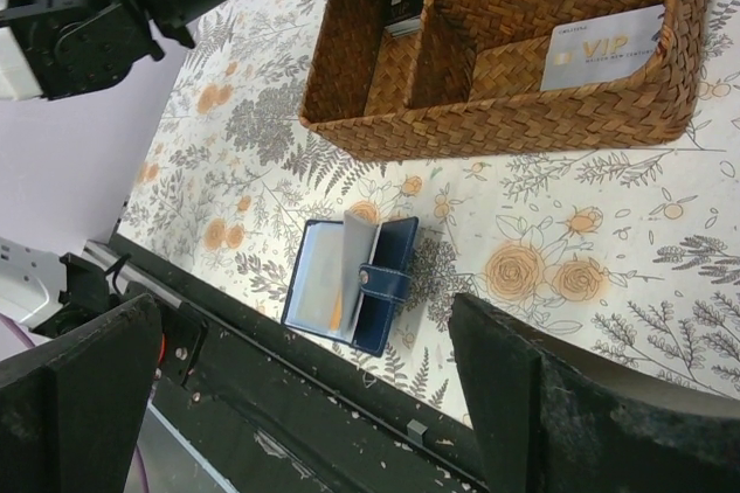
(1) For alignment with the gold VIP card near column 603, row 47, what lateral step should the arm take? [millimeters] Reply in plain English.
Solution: About 195 millimetres to the right, I think.
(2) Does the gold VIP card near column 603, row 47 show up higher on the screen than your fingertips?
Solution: Yes.
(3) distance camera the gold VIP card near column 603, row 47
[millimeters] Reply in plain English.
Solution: It's roughly 329 millimetres from the lens.
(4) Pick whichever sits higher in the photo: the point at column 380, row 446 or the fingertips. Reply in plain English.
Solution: In the photo, the fingertips appear higher than the point at column 380, row 446.
